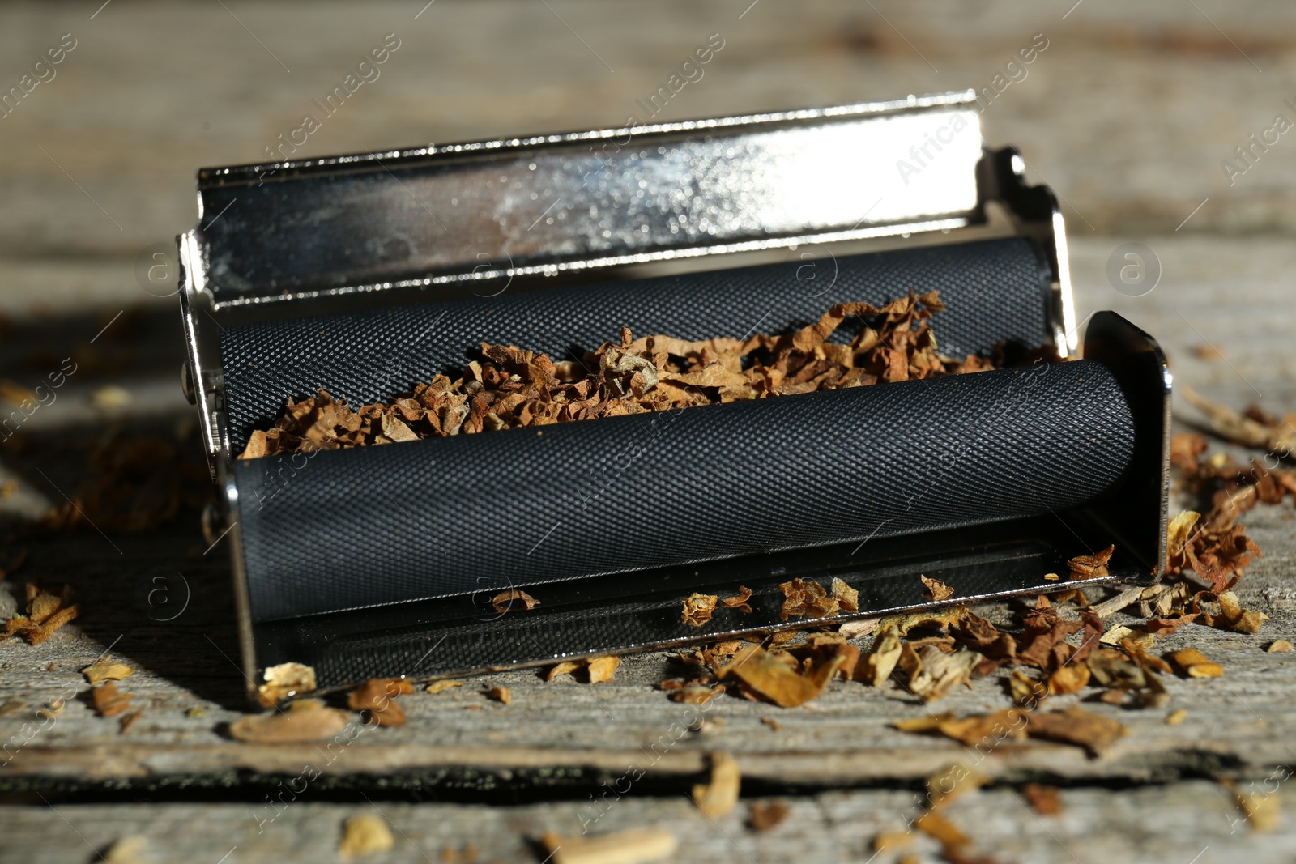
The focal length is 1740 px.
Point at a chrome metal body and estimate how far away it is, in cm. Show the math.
Pixel: (590, 223)
Edges: (185, 278), (1017, 161)
Size in the image = sqrt((1017 - 185)**2 + (278 - 161)**2) = 840 px
Physical size ~ 7.5 cm
Distance = focal length * physical size / size in the image = 1740 * 7.5 / 840 = 15.5 cm
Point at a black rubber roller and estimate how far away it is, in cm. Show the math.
Pixel: (675, 483)
Edges: (248, 542), (1129, 425)
Size in the image = sqrt((1129 - 248)**2 + (542 - 425)**2) = 889 px
Physical size ~ 7.0 cm
Distance = focal length * physical size / size in the image = 1740 * 7.0 / 889 = 13.7 cm
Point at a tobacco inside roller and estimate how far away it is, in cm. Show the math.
Pixel: (630, 380)
Edges: (252, 436), (993, 364)
Size in the image = sqrt((993 - 252)**2 + (436 - 364)**2) = 744 px
Physical size ~ 6.3 cm
Distance = focal length * physical size / size in the image = 1740 * 6.3 / 744 = 14.7 cm
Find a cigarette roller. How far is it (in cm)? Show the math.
Pixel: (654, 473)
Edges: (202, 403), (1166, 372)
Size in the image = sqrt((1166 - 202)**2 + (403 - 372)**2) = 964 px
Physical size ~ 8.0 cm
Distance = focal length * physical size / size in the image = 1740 * 8.0 / 964 = 14.4 cm
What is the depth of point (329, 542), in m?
0.132
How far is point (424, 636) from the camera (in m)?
0.136
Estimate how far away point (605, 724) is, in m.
0.132
